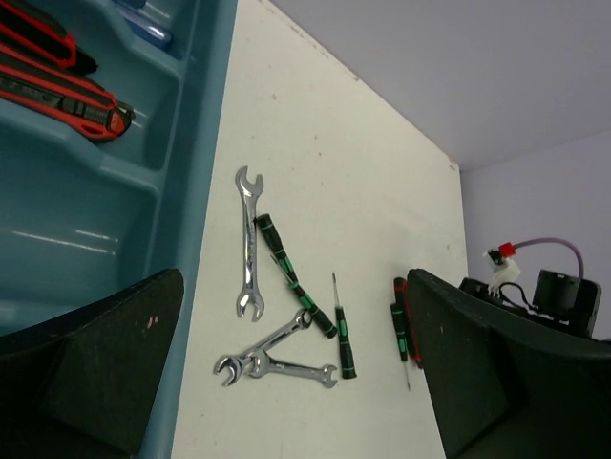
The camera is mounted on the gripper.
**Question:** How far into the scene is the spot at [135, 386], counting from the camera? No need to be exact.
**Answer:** Roughly 11 cm.

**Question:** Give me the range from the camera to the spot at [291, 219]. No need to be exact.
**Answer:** The camera is 50 cm from the spot at [291, 219].

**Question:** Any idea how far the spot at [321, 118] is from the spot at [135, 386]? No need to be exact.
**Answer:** roughly 53 cm

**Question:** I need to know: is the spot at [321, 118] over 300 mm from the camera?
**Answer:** yes

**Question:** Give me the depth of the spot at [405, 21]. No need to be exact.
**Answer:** Roughly 58 cm from the viewpoint.

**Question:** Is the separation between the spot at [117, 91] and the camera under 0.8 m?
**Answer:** yes

